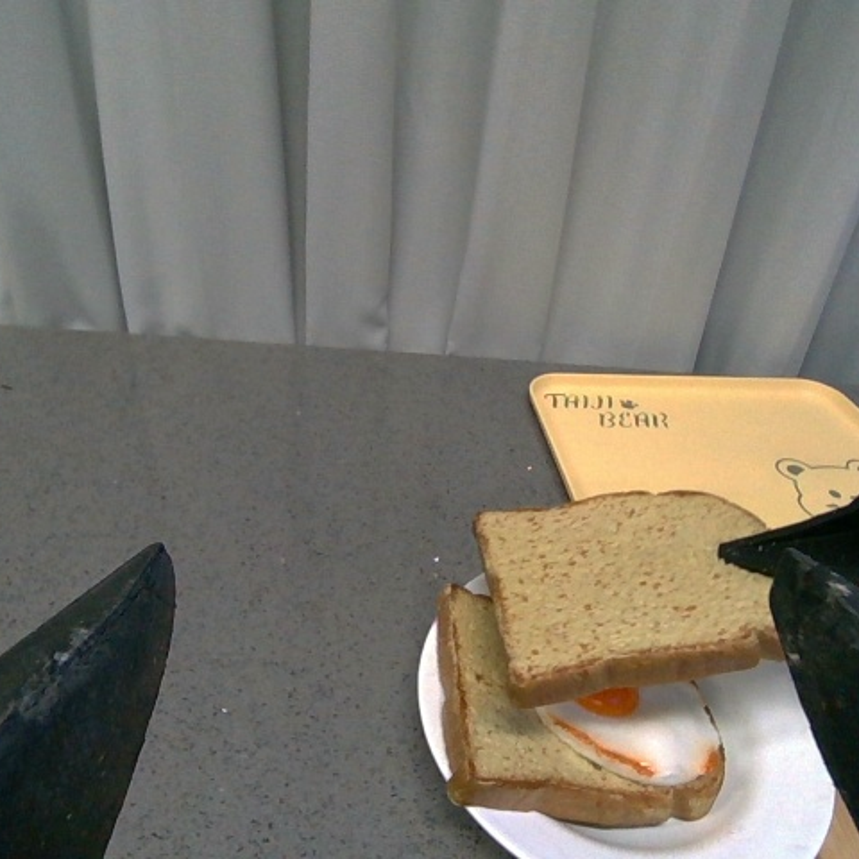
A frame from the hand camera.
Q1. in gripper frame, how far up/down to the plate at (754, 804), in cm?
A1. Move 24 cm down.

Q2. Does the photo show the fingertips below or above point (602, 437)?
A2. In the photo, the fingertips are below point (602, 437).

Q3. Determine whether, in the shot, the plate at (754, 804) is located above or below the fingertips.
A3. The plate at (754, 804) appears below the fingertips in the shot.

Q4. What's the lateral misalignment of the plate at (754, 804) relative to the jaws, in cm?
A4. Estimate: 15 cm to the right.

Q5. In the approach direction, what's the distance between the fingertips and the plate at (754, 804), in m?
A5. Estimated 0.12 m.

